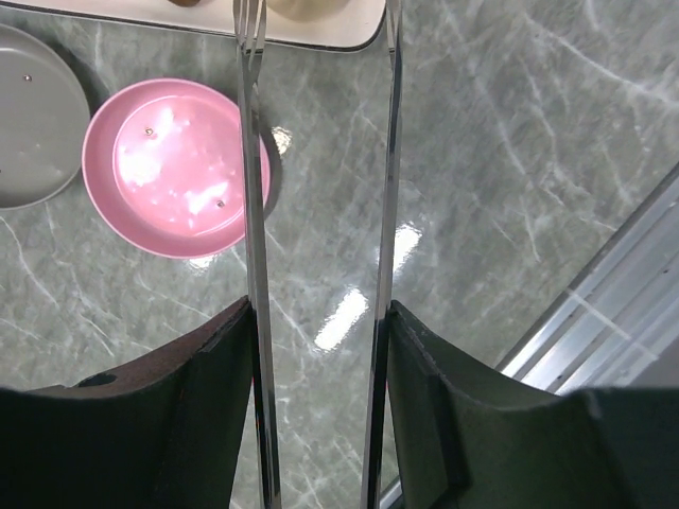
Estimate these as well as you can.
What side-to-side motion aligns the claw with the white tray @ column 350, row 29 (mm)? right by 11 mm
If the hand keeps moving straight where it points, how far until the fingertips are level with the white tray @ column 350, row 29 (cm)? 17.6 cm
